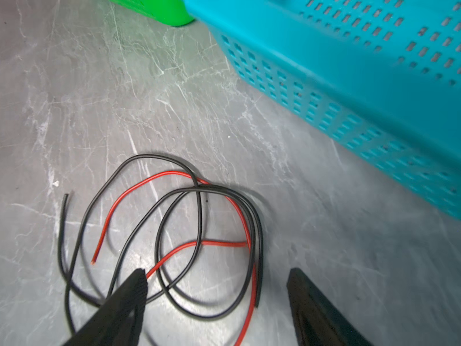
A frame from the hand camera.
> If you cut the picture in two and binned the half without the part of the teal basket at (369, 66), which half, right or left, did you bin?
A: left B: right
A
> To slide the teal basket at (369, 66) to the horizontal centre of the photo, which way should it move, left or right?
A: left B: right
A
